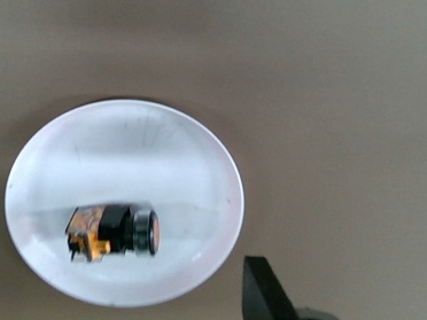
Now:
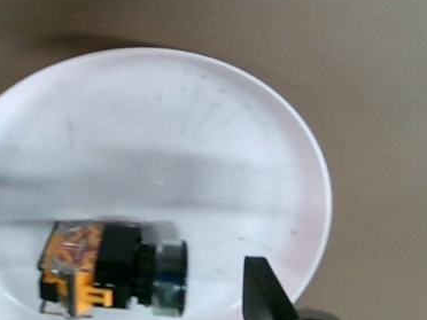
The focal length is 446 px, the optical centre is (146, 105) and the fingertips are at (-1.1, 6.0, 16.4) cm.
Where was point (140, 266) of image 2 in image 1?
[125, 227]
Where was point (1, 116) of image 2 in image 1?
[36, 147]
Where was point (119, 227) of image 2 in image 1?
[114, 206]
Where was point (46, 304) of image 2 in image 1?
[74, 254]
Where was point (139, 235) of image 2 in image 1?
[127, 210]
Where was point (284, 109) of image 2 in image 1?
[198, 126]
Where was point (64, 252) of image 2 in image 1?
[81, 223]
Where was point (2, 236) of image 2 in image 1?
[46, 218]
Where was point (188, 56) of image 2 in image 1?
[135, 102]
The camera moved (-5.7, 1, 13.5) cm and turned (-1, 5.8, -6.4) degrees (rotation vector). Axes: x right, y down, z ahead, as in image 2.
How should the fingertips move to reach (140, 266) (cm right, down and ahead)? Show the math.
In image 1: (125, 227)
Lens distortion: small
Corrected for the turn = (125, 227) rotated by (1, -5.8, 6.4) degrees = (66, 214)
Shift in x = 66 - 140 = -74 px
Pixels from centre = 66 - 146 = -80 px
Depth = (focal length * move right - pixels from centre * move ahead) / shift = (446 * (-5.7) - (-80) * 13.5) / (-74) = (-2542.2 - (-1080)) / (-74) = -1462.2 / (-74) = 19.8 cm
Right of the camera = (x - centre x) * depth / focal length = (140 - 146) * 19.8 / 446 = -0.3 cm
Down from the camera = (y - centre y) * depth / focal length = (266 - 105) * 19.8 / 446 = 7.1 cm
From the fingertips = (right, down, depth) - fingertips = (-0.3, 7.1, 19.8) - (-1.1, 6.0, 16.4) = (0.8, 1.1, 3.4) cm
Between the fingers? no
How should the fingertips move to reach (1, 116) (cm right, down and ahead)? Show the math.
In image 1: (36, 147)
Lens distortion: small
Corrected for the turn = (36, 147) rotated by (1, -5.8, 6.4) degrees = (-17, 125)
Shift in x = -17 - 1 = -18 px
Pixels from centre = -17 - 146 = -163 px
Depth = (focal length * move right - pixels from centre * move ahead) / shift = (446 * (-5.7) - (-163) * 13.5) / (-18) = (-2542.2 - (-2200.5)) / (-18) = -341.7 / (-18) = 19.0 cm
Right of the camera = (x - centre x) * depth / focal length = (1 - 146) * 19.0 / 446 = -6.2 cm
Down from the camera = (y - centre y) * depth / focal length = (116 - 105) * 19.0 / 446 = 0.5 cm
From the fingertips = (right, down, depth) - fingertips = (-6.2, 0.5, 19.0) - (-1.1, 6.0, 16.4) = (-5.1, -5.5, 2.6) cm
Between the fingers? no
